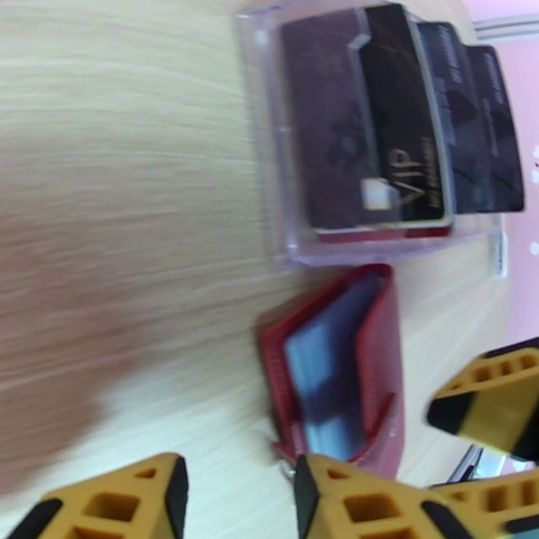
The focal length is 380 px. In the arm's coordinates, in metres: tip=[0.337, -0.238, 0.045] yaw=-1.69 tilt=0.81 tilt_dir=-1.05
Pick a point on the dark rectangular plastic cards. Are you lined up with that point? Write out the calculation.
Dark rectangular plastic cards: at (395, 135)
Where the gripper would land, going straight down: (172, 424)
Error right in the image ≈ 0.060 m
Error up in the image ≈ 0.098 m
Image right, in the arm's axes = (cos(yaw), sin(yaw)) = (cos(-1.69), sin(-1.69)) = (-0.119, -0.993)
Image up, in the arm's axes = (-sin(yaw), cos(yaw)) = (0.993, -0.119)
Move = error right × image right + error up × image up = 0.060 × (-0.119, -0.993) + 0.098 × (0.993, -0.119) = (0.090, -0.071) m
New position = tip + move = (0.337, -0.238) + (0.090, -0.071) = (0.427, -0.309) m
Distance to move = √(0.090² + (-0.071)²) = 0.115 m
Lined up (within 0.02 m)? 0.115 ≥ 0.02, so no
